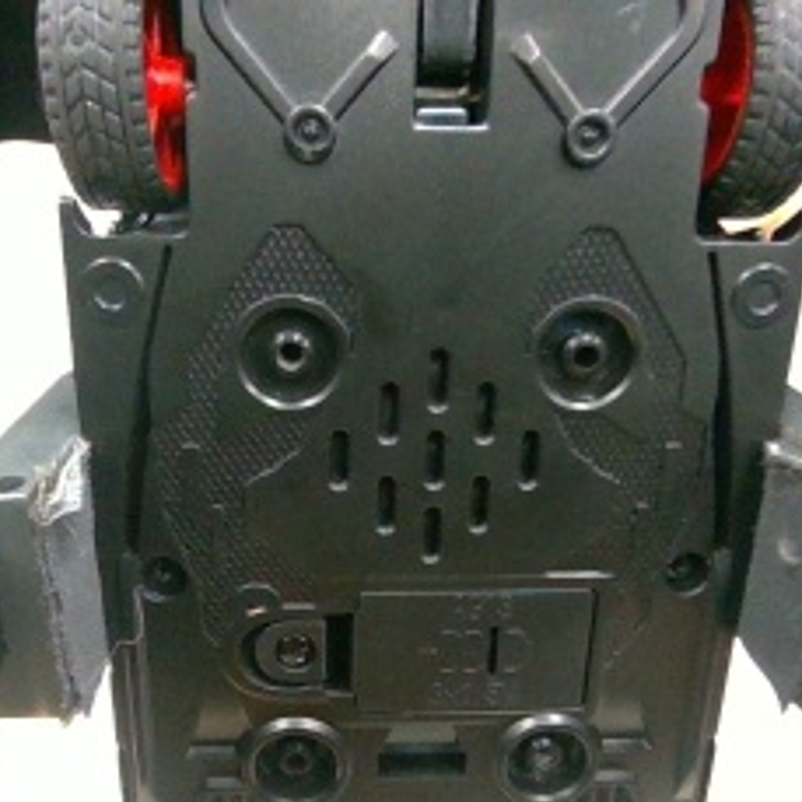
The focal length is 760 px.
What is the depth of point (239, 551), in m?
0.083
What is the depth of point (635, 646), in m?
0.087
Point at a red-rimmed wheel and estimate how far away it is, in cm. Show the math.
Position in the image: (113, 61)
Edges: (43, 106), (183, 106)
Apparent span = 183 - 43 = 140 px
Physical span: about 1.4 cm
Distance = focal length * physical span / apparent span = 760 * 1.4 / 140 = 7.6 cm
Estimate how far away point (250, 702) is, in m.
0.088
